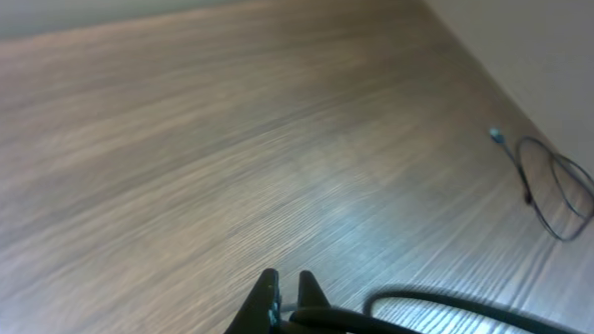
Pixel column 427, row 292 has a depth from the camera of 0.430 m.
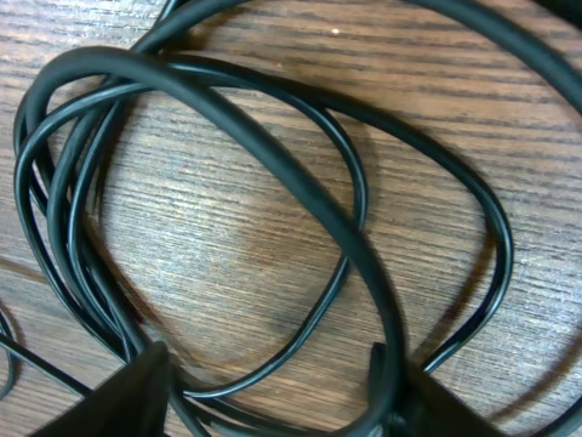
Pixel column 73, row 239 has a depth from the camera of 0.110 m.
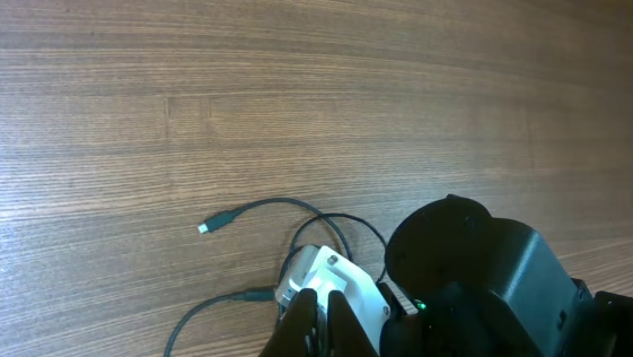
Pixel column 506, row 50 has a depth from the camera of 0.519 m.
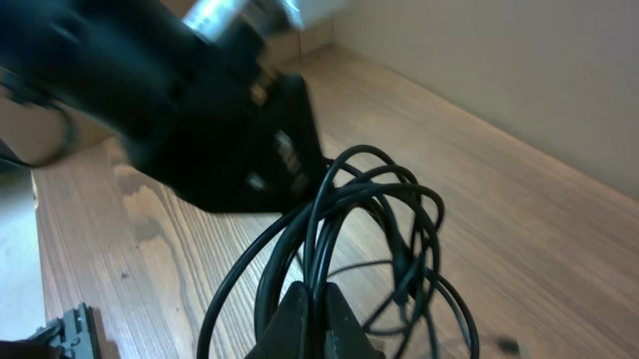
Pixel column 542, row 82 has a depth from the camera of 0.525 m.
